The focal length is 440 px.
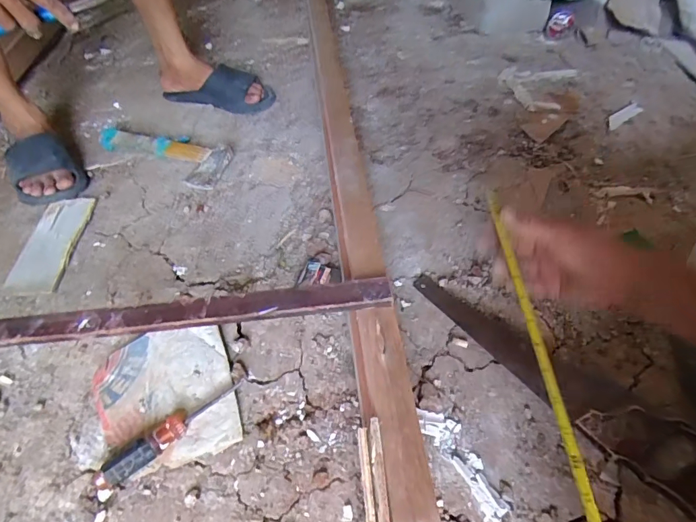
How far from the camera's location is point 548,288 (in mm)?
473

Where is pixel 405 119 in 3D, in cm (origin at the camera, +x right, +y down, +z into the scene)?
(13.1, -32.3, 100.5)

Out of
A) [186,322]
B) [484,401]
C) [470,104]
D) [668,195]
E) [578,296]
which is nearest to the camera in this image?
[578,296]

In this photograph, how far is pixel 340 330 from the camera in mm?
661

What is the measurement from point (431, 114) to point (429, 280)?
0.490m

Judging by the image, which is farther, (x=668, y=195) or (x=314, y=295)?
(x=668, y=195)

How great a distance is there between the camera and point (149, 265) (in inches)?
29.23

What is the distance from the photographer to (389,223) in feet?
2.534

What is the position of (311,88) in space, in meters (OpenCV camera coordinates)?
(-0.089, -0.417, 1.063)

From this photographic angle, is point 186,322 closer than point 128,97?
Yes

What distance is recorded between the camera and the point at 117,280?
72.0 cm

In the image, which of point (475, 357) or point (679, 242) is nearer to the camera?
point (475, 357)

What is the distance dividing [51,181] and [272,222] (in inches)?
16.90

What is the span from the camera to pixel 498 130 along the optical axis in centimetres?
96.3

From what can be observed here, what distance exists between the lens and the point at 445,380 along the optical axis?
0.604 metres

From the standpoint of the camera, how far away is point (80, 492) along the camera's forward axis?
0.515m

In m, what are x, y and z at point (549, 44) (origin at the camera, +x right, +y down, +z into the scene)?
(0.558, -0.601, 1.218)

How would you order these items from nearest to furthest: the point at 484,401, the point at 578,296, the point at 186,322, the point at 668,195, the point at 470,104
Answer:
the point at 578,296, the point at 186,322, the point at 484,401, the point at 668,195, the point at 470,104

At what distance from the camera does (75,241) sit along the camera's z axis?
765mm

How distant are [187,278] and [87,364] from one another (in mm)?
186

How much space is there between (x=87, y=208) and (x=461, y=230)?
0.683 meters

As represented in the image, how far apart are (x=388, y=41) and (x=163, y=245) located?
0.864m

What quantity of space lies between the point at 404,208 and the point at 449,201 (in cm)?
8.8
